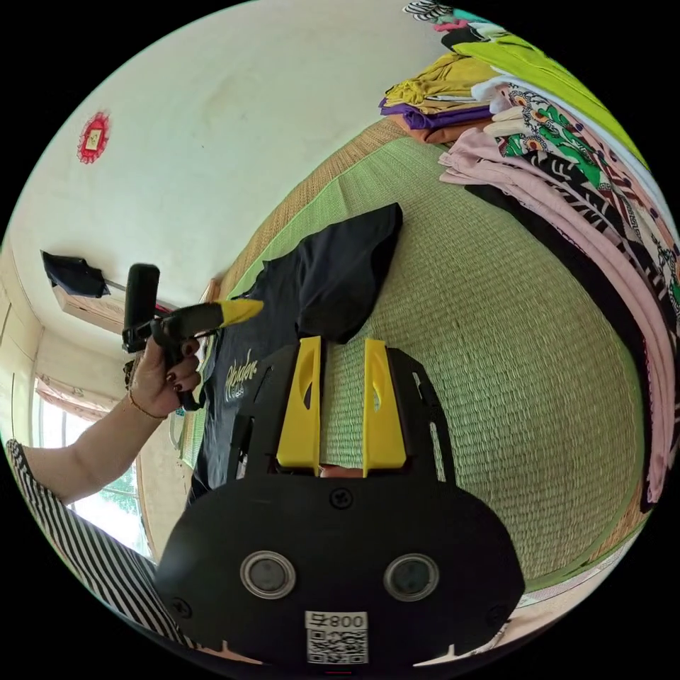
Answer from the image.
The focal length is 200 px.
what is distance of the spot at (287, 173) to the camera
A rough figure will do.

Maybe 0.62 m.

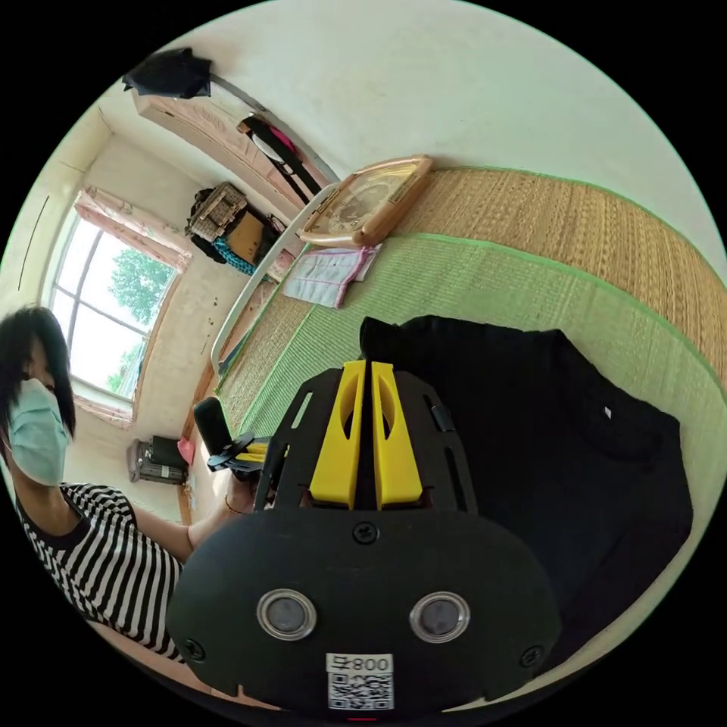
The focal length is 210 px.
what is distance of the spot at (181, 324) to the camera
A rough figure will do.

Maybe 2.36 m.

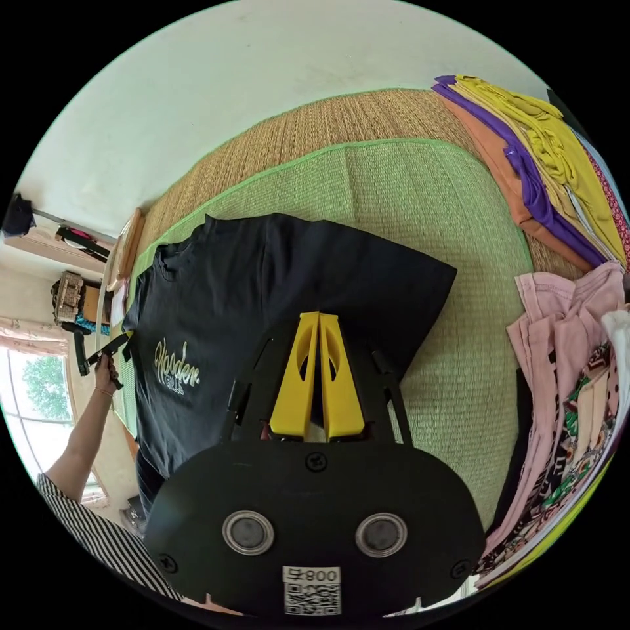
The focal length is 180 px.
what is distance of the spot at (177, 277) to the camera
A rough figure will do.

Maybe 0.34 m.

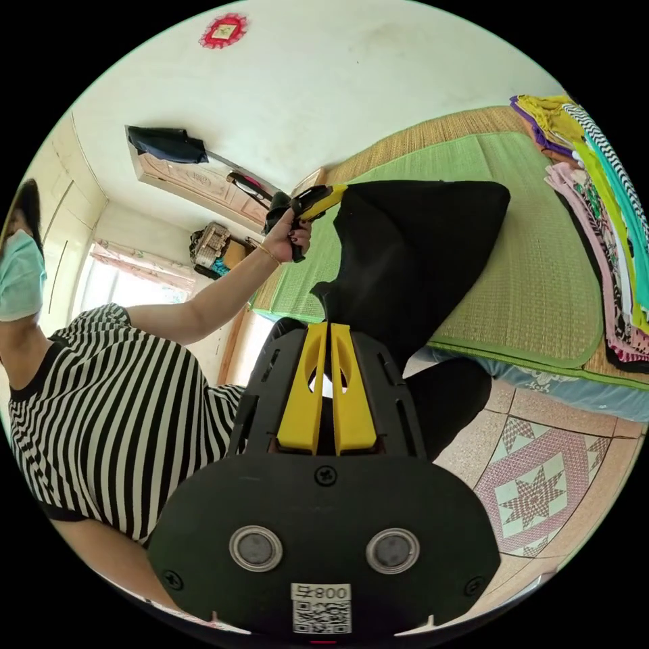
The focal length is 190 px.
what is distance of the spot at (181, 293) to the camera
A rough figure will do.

Maybe 2.86 m.

